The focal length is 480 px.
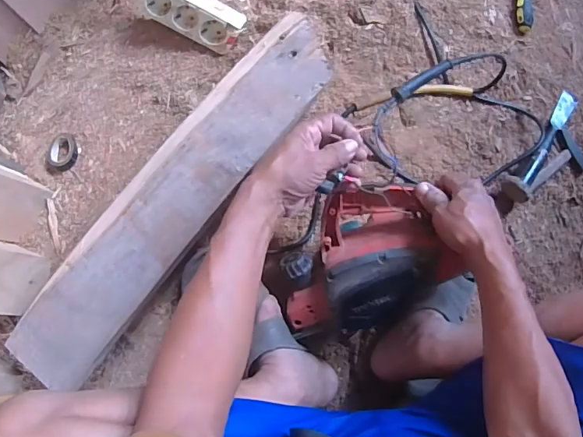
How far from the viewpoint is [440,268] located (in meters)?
0.547

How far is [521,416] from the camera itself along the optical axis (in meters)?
0.358

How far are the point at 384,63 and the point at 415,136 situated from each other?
0.117 m

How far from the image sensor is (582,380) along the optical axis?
359 millimetres

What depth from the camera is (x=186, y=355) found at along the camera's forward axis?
39.3 cm

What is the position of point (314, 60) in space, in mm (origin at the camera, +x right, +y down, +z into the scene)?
(27, -198, 583)

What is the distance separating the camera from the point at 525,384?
36.8cm

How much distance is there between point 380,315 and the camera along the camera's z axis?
1.833 ft

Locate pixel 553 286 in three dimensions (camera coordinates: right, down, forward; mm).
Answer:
(420, 111, 687)

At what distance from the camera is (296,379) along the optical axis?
0.569 meters

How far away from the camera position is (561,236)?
700 mm

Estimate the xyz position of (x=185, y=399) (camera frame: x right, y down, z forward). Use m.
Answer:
(-0.088, 0.149, 0.371)

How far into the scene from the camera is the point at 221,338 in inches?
16.24
